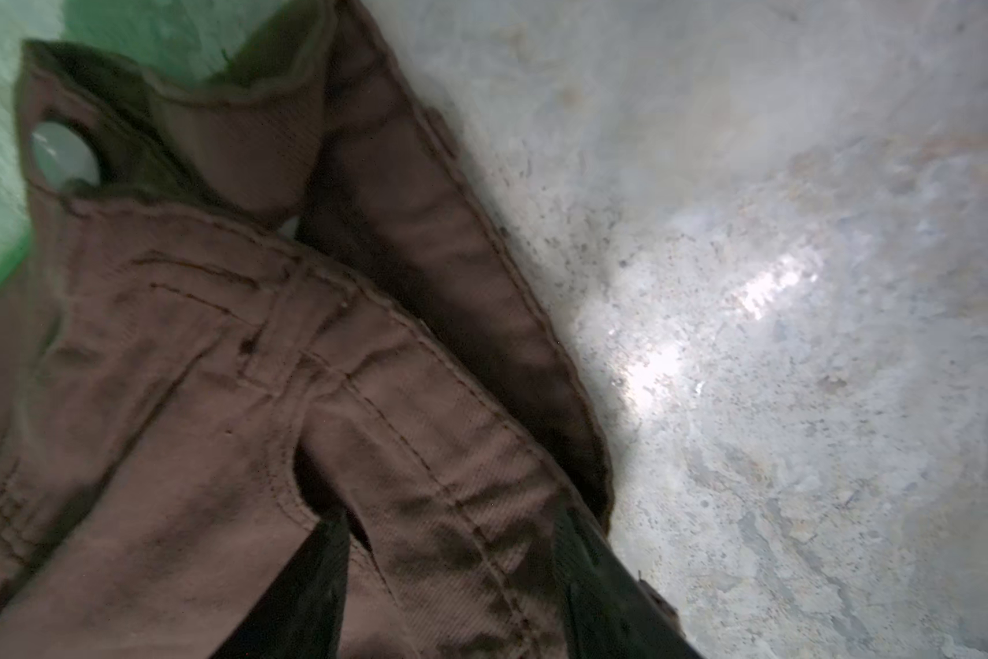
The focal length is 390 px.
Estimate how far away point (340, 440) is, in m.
0.123
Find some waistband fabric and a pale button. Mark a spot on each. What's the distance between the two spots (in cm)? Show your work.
Waistband fabric: at (352, 333), depth ≈ 10.9 cm
Pale button: at (62, 151), depth ≈ 9.3 cm
Gap in the image plane ≈ 7.8 cm
Depth gap = 10.9 − 9.3 = 1.6 cm
Total distance = √(gap in the image plane² + depth gap²) = √(7.8² + 1.6²) = 8.0 cm
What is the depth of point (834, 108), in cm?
8.2
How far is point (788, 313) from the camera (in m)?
0.100
